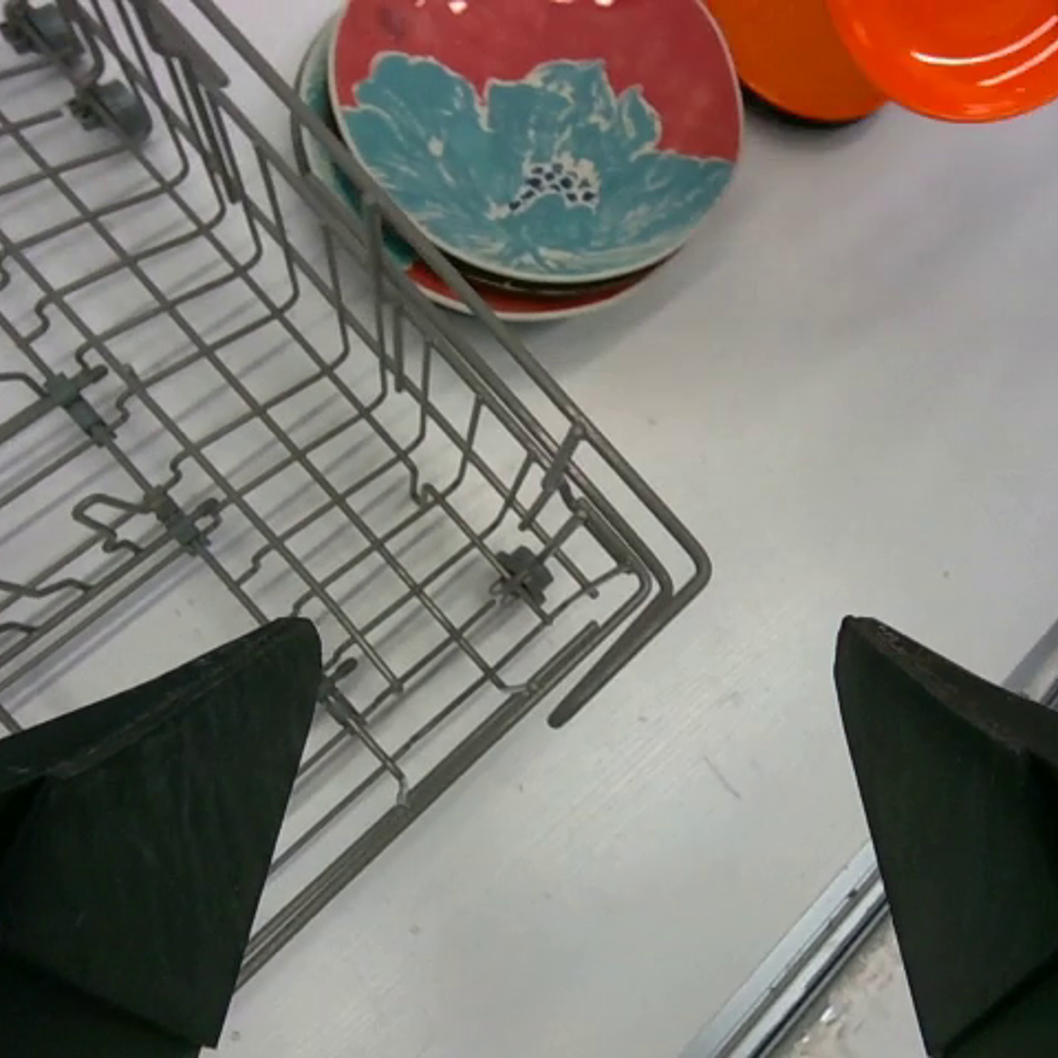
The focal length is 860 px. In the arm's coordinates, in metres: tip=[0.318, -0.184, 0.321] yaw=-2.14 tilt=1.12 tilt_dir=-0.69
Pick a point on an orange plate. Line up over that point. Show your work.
Orange plate: pixel (957, 60)
Spot straight below the gripper: (455, 701)
Error right in the picture: about 0.177 m
Error up in the picture: about 0.245 m
Picture right, in the arm's axes = (cos(yaw), sin(yaw)) = (cos(-2.14), sin(-2.14)) = (-0.539, -0.842)
Picture up, in the arm's axes = (-sin(yaw), cos(yaw)) = (0.842, -0.539)
Move = error right * picture right + error up * picture up = 0.177 * (-0.539, -0.842) + 0.245 * (0.842, -0.539) = (0.111, -0.281) m
Goal = tip + move = (0.318, -0.184) + (0.111, -0.281) = (0.429, -0.465) m
Length of the move = sqrt(0.111^2 + (-0.281)^2) = 0.302 m
Lined up to begin with (within 0.02 m)? 0.302 >= 0.02, so no
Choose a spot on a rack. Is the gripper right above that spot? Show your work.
Rack: pixel (261, 461)
Spot straight below the gripper: (455, 701)
Error right in the picture: about -0.103 m
Error up in the picture: about 0.120 m
Picture right, in the arm's axes = (cos(yaw), sin(yaw)) = (cos(-2.14), sin(-2.14)) = (-0.539, -0.842)
Picture up, in the arm's axes = (-sin(yaw), cos(yaw)) = (0.842, -0.539)
Move = error right * picture right + error up * picture up = -0.103 * (-0.539, -0.842) + 0.120 * (0.842, -0.539) = (0.157, 0.022) m
Goal = tip + move = (0.318, -0.184) + (0.157, 0.022) = (0.475, -0.162) m
Length of the move = sqrt(0.157^2 + 0.022^2) = 0.159 m
Lined up (within 0.02 m)? 0.159 >= 0.02, so no
